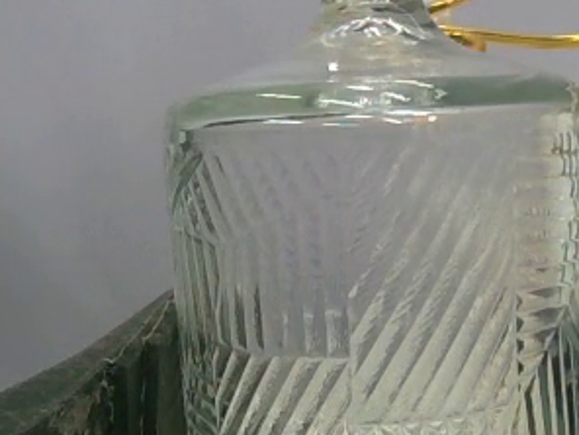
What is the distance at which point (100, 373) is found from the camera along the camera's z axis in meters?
0.107

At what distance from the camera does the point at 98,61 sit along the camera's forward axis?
2.049 ft

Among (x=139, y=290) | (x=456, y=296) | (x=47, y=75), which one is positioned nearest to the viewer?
(x=456, y=296)

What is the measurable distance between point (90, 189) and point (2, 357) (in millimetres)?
166

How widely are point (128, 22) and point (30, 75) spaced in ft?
0.271

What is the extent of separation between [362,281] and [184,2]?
558 mm

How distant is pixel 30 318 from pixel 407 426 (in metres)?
0.631

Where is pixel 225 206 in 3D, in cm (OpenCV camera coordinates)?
(-0.8, -0.1, 10.8)

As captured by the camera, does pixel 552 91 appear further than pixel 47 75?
No

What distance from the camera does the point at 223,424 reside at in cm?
11.2

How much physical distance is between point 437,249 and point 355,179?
1.4 cm

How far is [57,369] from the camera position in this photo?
0.367 ft

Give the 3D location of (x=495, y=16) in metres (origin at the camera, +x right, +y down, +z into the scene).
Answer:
(0.189, -0.185, 0.686)

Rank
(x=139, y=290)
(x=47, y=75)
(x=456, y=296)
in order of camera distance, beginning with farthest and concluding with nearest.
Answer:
1. (x=139, y=290)
2. (x=47, y=75)
3. (x=456, y=296)

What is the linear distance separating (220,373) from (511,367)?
0.041m

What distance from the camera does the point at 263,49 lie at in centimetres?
64.9

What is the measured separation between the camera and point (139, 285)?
2.288 ft

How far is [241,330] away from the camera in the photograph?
0.357ft

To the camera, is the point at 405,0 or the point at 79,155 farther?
the point at 79,155

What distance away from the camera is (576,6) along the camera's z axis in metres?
0.701

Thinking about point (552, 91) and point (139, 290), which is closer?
point (552, 91)

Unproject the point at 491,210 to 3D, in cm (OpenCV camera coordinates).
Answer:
(2.7, -0.1, 10.1)

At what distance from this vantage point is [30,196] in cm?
65.0
